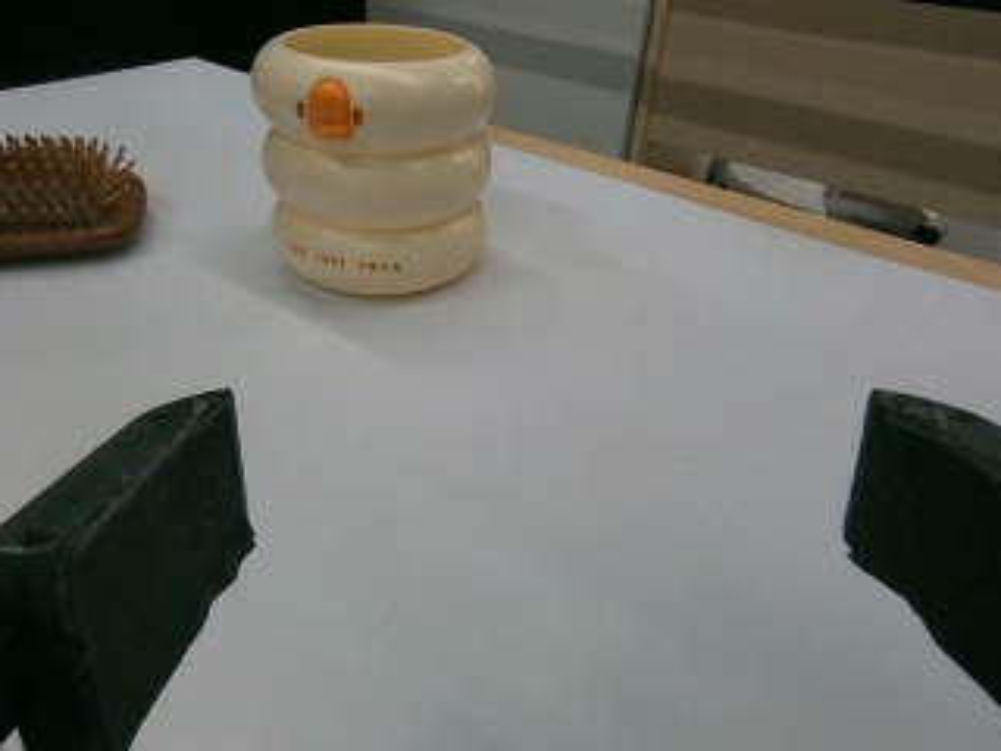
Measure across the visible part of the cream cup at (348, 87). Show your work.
Physical size ≈ 9.8 cm
Edges: (251, 87), (495, 87)
Size in the image = 495 - 251 = 244 px
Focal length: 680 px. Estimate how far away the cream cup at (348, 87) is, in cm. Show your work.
Depth = focal length · physical size / size in the image = 680 · 9.8 / 244 = 27.3 cm
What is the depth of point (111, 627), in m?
0.062
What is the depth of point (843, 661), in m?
0.174
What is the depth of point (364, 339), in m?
0.282
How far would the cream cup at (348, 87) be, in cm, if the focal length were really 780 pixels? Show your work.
Depth = focal length · physical size / size in the image = 780 · 9.8 / 244 = 31.3 cm
